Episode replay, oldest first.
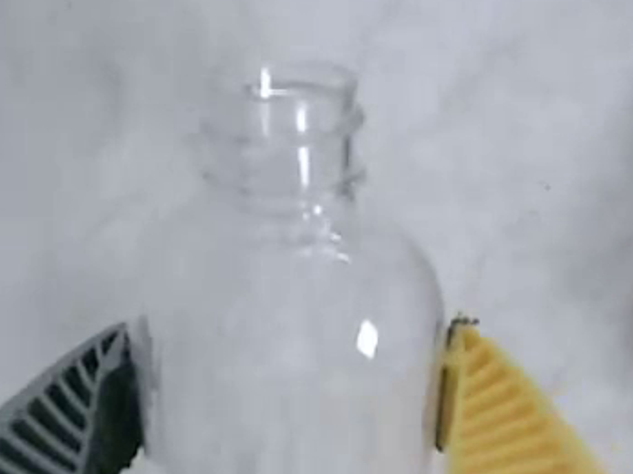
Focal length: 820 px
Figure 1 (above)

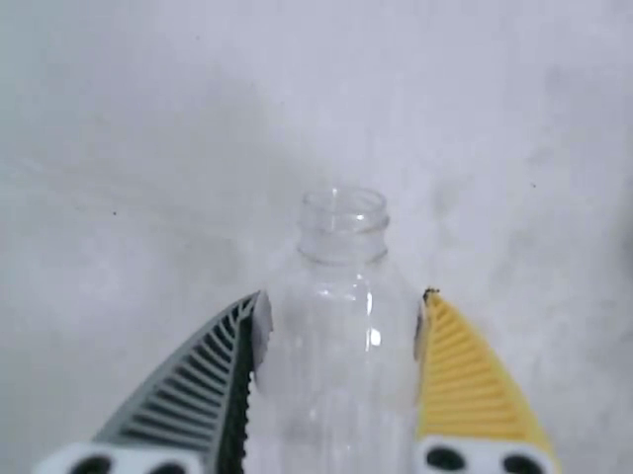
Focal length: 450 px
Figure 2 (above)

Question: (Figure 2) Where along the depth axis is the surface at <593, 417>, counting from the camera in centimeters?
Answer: 16.4 cm.

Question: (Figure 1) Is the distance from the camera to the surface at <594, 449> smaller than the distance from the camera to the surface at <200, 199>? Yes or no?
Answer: No.

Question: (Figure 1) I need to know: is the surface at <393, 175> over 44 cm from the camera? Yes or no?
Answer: No.

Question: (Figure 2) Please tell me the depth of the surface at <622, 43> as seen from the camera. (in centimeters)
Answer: 15.3 cm.

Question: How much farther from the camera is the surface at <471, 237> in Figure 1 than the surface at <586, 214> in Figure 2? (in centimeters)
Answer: 2.9 cm.

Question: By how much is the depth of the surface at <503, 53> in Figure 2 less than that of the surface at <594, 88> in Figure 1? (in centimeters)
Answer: 3.8 cm.

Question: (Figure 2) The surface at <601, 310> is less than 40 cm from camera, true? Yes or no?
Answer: Yes.

